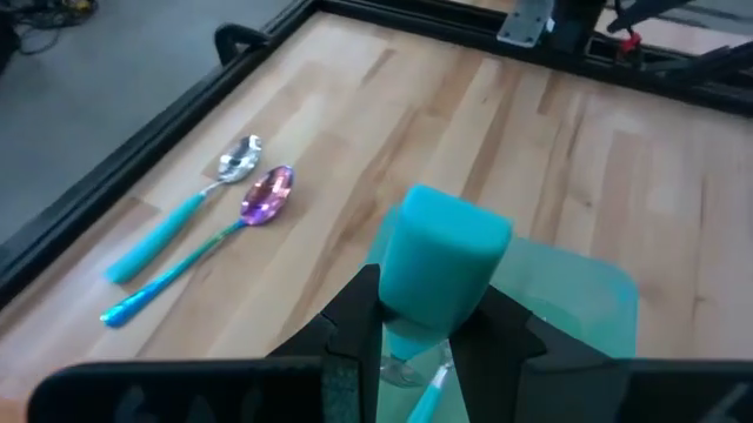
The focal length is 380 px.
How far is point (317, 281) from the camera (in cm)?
33.9
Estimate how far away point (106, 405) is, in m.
0.036
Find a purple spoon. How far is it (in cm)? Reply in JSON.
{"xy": [265, 199], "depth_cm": 36.7}
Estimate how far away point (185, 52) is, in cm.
194.3
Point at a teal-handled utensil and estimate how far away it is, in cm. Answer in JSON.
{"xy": [239, 160], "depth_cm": 40.1}
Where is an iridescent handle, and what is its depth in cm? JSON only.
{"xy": [126, 309], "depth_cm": 32.3}
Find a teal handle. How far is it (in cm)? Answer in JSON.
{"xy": [126, 268], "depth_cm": 33.6}
